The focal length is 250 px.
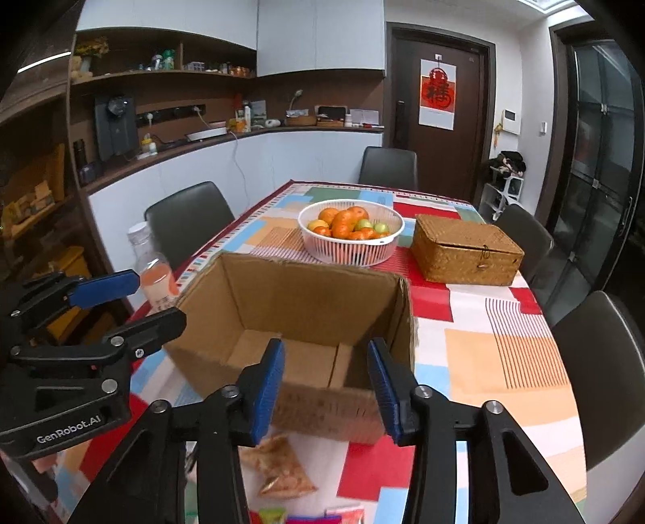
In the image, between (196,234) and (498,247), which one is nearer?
(498,247)

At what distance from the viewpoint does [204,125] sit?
1.507 meters

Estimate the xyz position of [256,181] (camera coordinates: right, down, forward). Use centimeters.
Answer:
(-52.9, -73.6, 174.3)

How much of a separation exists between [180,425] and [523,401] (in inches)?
17.04

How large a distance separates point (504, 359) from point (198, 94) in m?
2.230

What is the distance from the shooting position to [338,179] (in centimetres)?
190.3

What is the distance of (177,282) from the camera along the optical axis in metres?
0.490

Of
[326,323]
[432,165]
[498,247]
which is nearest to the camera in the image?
[326,323]

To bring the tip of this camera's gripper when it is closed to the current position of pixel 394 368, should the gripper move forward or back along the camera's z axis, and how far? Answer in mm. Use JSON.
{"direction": "back", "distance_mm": 35}

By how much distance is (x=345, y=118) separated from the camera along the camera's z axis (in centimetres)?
177.3

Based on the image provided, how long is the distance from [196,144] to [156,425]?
4.765 feet

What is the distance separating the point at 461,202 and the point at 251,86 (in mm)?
2135

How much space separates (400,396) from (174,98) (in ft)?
6.425

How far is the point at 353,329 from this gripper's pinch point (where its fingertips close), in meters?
0.207

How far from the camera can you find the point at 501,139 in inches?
60.77

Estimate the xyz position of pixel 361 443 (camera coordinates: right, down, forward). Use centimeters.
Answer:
(4.2, 19.5, 24.3)

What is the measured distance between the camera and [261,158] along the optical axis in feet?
5.674

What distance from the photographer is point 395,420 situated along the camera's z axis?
0.069 metres

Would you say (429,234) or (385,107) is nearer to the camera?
(429,234)

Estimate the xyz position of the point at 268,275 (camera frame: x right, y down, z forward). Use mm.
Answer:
(-72, -3, 305)

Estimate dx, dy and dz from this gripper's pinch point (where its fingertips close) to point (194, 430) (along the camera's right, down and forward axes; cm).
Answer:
(-4.4, 1.3, -6.8)

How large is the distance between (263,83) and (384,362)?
8.335 feet

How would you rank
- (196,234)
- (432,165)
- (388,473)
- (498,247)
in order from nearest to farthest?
1. (388,473)
2. (498,247)
3. (196,234)
4. (432,165)

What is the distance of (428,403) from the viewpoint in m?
0.070

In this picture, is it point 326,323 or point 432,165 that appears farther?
point 432,165

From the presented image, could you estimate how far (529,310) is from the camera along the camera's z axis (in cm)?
41.7

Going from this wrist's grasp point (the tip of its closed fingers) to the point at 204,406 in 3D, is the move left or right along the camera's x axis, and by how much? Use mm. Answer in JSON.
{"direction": "left", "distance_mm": 41}
